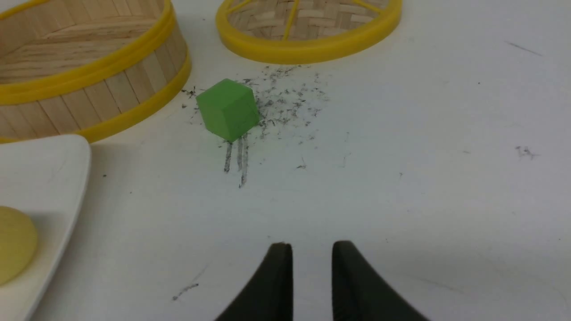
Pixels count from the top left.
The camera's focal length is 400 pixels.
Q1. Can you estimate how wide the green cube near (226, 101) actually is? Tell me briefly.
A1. The green cube near (226, 101): about 49 mm.

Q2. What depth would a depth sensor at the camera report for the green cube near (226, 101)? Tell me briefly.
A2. 319 mm or so.

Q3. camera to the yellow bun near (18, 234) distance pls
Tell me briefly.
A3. Approximately 246 mm.

